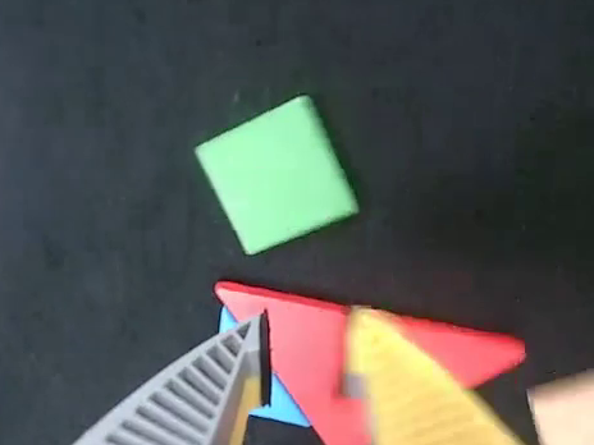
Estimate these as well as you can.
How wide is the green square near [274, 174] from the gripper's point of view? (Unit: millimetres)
37 mm

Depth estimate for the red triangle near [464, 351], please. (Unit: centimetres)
18 cm

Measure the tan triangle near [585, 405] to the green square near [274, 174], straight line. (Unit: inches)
5 in

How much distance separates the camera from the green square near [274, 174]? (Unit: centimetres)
17 cm

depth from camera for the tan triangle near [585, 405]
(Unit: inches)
7 in

